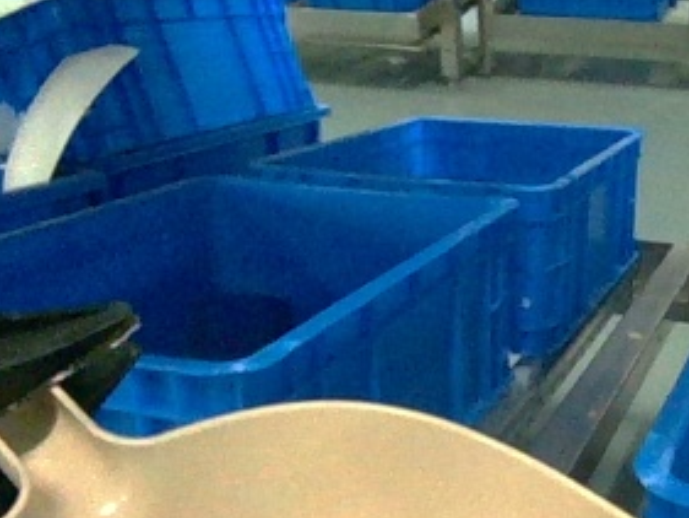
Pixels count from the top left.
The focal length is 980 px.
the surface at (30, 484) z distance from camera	12.3 inches
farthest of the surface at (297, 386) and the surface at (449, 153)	the surface at (449, 153)
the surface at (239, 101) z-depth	48.8 inches
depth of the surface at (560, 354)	37.0 inches
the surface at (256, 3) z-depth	51.8 inches
